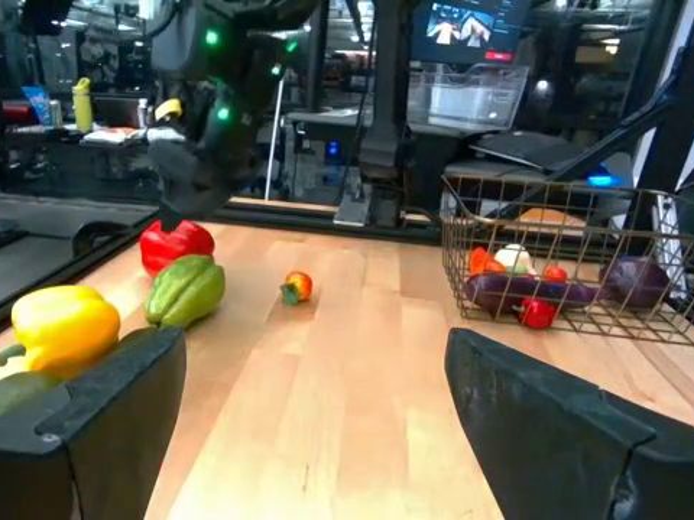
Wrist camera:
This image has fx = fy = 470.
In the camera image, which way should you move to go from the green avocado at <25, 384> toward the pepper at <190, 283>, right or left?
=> Right.
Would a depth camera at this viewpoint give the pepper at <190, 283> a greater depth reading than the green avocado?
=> Yes.
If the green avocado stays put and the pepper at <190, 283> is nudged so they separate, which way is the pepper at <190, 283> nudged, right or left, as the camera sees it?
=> Right.
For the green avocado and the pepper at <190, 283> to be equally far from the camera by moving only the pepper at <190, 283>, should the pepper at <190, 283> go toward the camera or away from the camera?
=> Toward the camera.
